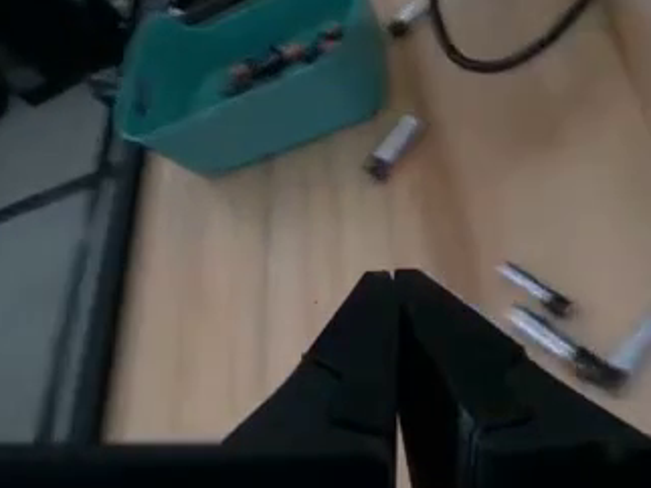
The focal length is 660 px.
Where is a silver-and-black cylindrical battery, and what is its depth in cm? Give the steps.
Pixel: (409, 128)
Endpoints: (371, 175), (415, 117)
Apparent span = sqrt((415 - 371)^2 + (175 - 117)^2) = 73 px
Physical span ≈ 5.0 cm
Distance = focal length * physical span / apparent span = 660 * 5.0 / 73 = 45.2 cm
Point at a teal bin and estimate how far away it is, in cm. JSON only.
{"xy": [217, 132], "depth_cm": 47.0}
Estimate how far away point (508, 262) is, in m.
0.37
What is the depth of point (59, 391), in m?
1.67
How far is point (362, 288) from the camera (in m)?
0.10
